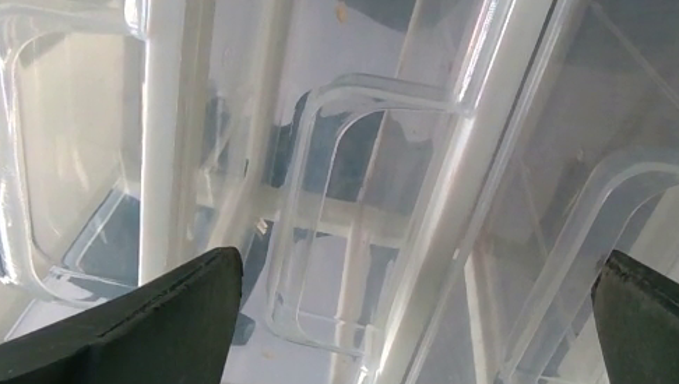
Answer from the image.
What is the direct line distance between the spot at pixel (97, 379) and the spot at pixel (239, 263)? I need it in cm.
6.7 cm
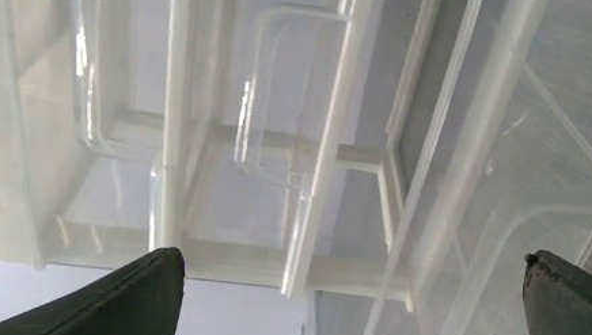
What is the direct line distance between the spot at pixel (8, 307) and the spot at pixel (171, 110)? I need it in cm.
72.9 cm
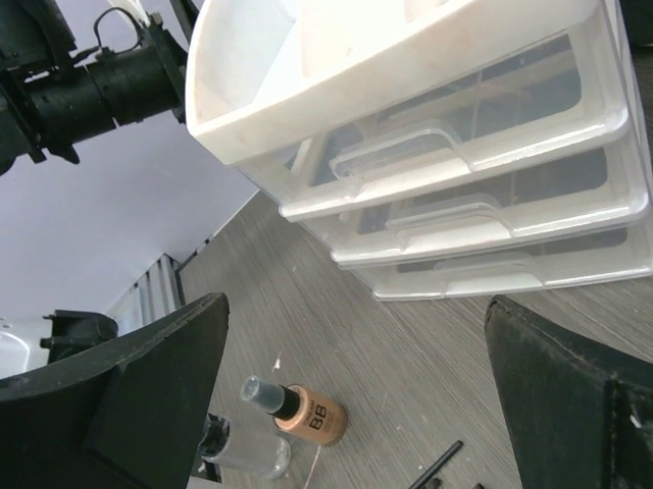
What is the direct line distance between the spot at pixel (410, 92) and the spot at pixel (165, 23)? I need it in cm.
33.4 cm
